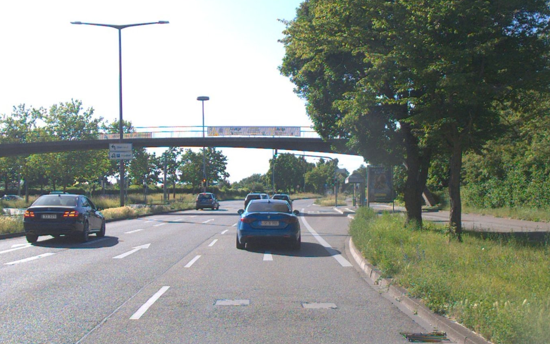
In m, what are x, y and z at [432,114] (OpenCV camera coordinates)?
(4.38, -1.52, 18.25)

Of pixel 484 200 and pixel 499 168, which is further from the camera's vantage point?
pixel 484 200

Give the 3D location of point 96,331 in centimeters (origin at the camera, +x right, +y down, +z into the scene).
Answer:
(-208, 177, 751)

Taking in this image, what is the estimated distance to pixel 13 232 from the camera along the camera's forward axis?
23.5 m

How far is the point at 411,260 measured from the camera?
13.9 metres

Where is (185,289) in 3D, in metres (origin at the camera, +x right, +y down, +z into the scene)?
(-1.50, 1.88, 10.86)

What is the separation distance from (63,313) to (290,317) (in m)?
3.03

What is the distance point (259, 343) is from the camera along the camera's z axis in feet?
23.0

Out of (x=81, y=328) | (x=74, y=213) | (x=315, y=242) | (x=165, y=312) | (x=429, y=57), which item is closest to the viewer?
(x=81, y=328)

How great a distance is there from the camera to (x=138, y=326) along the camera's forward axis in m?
7.78

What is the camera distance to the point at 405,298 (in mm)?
9810

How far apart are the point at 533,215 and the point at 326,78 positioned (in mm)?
13569

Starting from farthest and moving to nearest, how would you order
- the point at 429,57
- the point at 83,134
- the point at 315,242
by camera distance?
the point at 83,134
the point at 315,242
the point at 429,57

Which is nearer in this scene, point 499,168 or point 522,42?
point 522,42

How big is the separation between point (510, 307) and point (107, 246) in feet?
49.9

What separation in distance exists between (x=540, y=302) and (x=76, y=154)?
62.1 m

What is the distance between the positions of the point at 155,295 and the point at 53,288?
186 centimetres

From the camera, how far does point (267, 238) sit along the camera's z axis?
17.7m

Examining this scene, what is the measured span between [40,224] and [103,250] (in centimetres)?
240

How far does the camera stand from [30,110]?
256 ft

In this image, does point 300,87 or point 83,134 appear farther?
point 83,134

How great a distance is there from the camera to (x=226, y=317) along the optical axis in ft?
27.8

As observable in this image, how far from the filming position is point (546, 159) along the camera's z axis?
3117 centimetres
